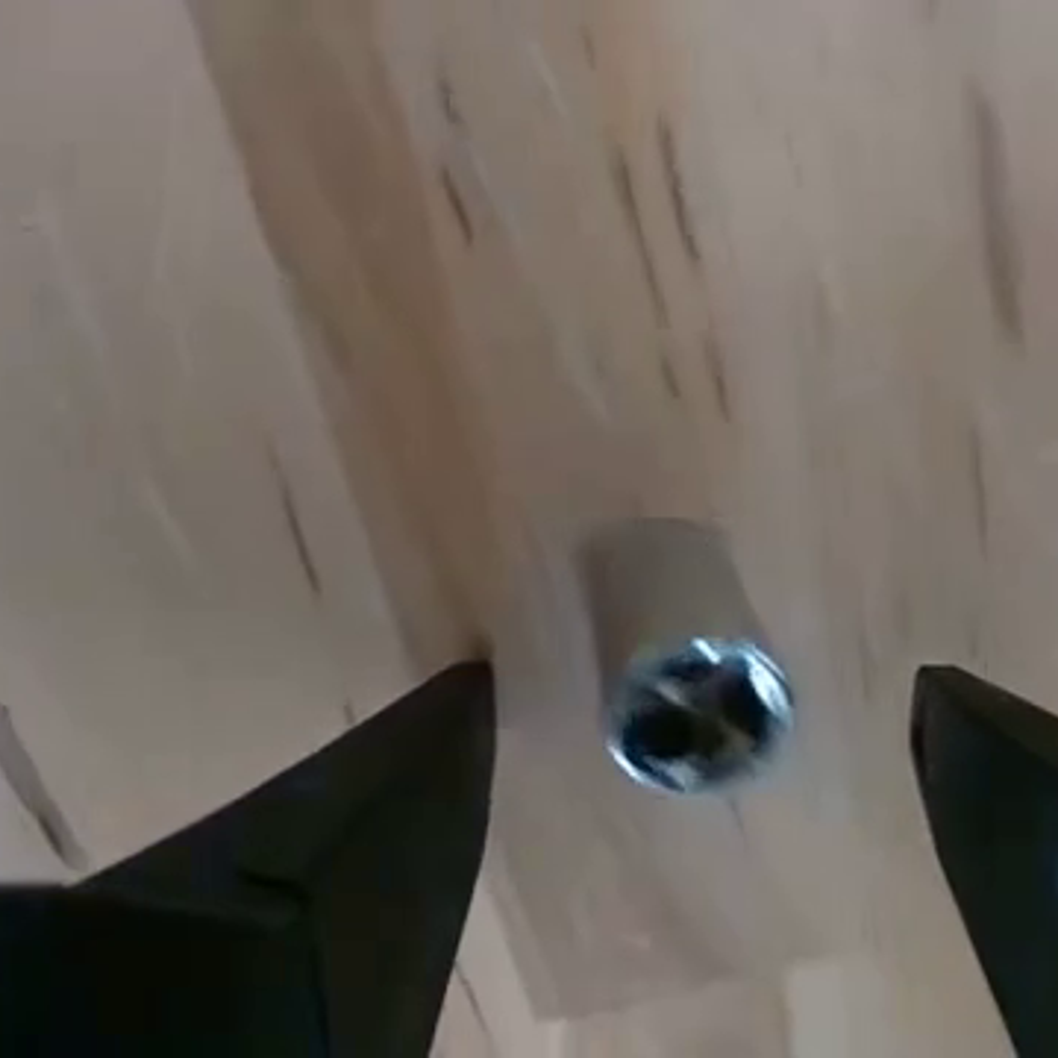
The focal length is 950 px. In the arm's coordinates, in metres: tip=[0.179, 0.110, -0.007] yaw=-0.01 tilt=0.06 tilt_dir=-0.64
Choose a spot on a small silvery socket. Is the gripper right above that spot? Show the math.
Small silvery socket: pixel (695, 689)
Spot straight below the gripper: (706, 682)
Error right in the picture ≈ -0.005 m
Error up in the picture ≈ 0.015 m
Picture right, in the arm's axes = (cos(yaw), sin(yaw)) = (cos(-0.01), sin(-0.01)) = (1.000, -0.010)
Picture up, in the arm's axes = (-sin(yaw), cos(yaw)) = (0.010, 1.000)
Move = error right × picture right + error up × picture up = -0.005 × (1.000, -0.010) + 0.015 × (0.010, 1.000) = (-0.005, 0.015) m
New position = tip + move = (0.179, 0.110) + (-0.005, 0.015) = (0.174, 0.125) m
Length of the move = √((-0.005)² + 0.015²) = 0.016 m
Lined up (within 0.02 m)? 0.016 < 0.02, so yes
